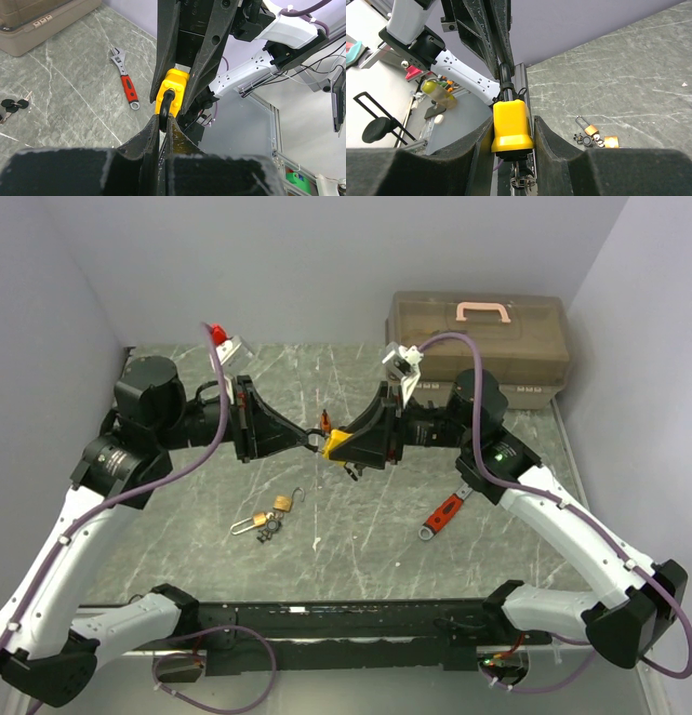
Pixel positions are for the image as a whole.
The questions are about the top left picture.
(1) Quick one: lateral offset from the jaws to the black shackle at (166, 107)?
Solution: right: 0.1 cm
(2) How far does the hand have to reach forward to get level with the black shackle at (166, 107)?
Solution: 0.8 cm
